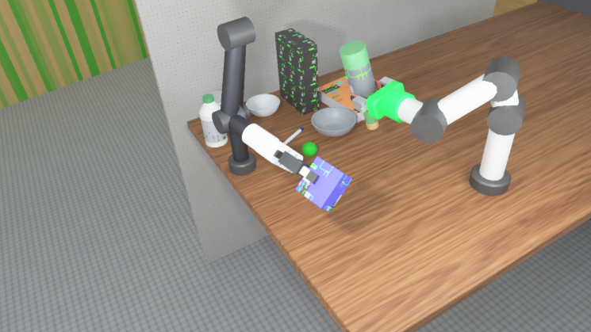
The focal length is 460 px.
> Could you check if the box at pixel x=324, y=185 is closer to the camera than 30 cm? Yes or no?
no
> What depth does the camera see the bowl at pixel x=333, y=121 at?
The camera is 133.6 cm from the bowl at pixel x=333, y=121.
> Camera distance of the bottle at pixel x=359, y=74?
Its depth is about 103.9 cm.
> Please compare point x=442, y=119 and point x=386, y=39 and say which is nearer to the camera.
I'd say point x=442, y=119.
